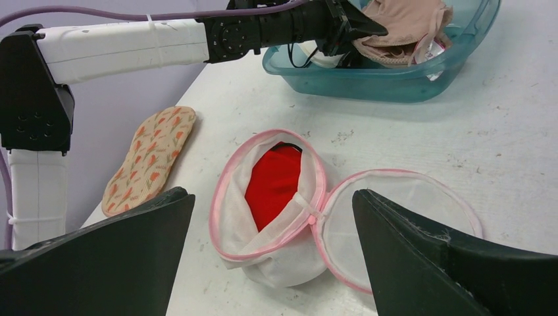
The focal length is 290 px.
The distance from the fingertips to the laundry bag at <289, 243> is 19.0 cm.
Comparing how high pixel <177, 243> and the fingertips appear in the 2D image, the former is lower.
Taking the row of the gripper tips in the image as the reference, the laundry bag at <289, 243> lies below it.
